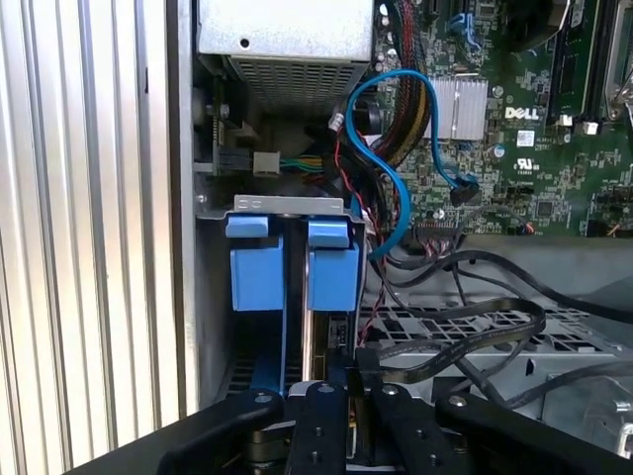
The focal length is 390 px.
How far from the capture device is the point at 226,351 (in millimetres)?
237

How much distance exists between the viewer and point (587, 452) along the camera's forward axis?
3.21 inches

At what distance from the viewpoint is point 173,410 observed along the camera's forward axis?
1.119 ft

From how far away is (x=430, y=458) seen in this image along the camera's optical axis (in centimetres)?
8.0

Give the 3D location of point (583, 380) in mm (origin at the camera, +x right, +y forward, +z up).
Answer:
(143, 208, -74)

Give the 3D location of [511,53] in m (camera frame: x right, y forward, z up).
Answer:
(0.140, 0.279, 0.136)

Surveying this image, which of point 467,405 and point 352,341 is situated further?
point 352,341

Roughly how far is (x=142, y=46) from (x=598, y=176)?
1.188 ft

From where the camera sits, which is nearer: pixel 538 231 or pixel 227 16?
pixel 227 16

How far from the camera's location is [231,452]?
3.96 inches

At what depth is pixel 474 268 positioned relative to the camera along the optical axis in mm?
320

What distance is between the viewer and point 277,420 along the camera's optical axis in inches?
4.21

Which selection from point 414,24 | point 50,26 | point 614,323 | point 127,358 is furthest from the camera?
point 127,358

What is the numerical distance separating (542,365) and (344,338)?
0.143 m

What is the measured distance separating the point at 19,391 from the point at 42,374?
24 millimetres

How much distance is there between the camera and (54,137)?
29.3 cm

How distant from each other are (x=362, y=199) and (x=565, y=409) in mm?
169

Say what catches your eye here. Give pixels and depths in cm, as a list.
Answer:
- disk (331,268): 16.2 cm
